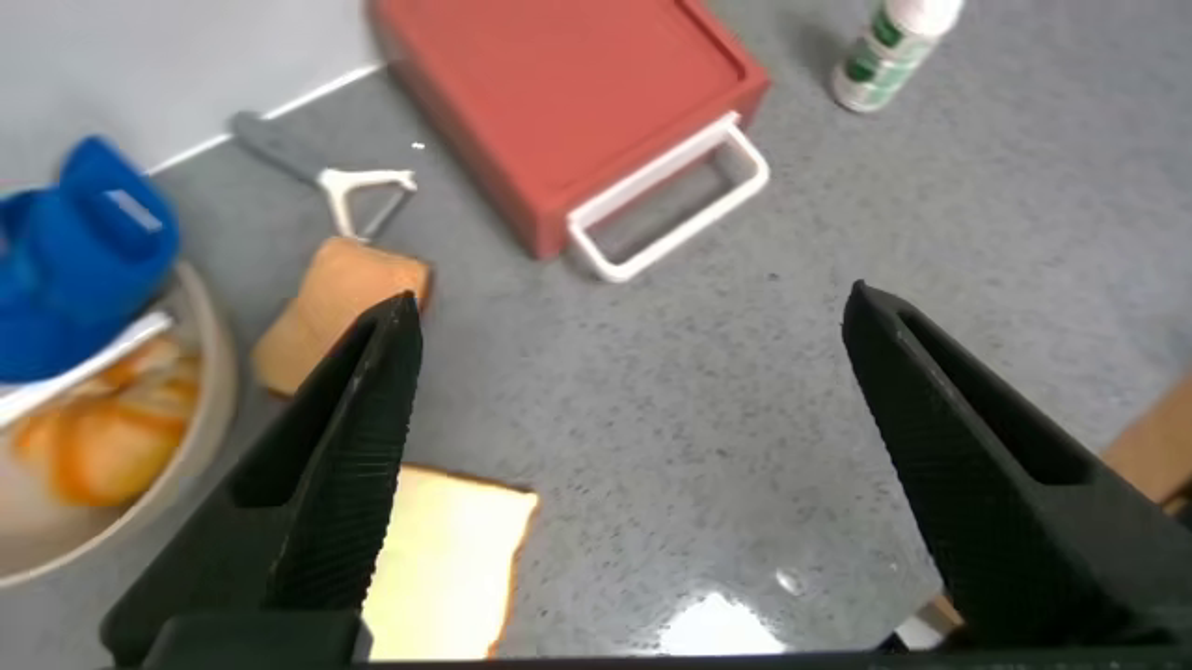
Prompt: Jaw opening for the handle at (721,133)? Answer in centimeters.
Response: 5.8 cm

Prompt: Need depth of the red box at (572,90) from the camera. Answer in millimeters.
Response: 410 mm

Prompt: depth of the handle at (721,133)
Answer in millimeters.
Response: 436 mm

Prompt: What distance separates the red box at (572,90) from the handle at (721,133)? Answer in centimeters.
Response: 11.3 cm

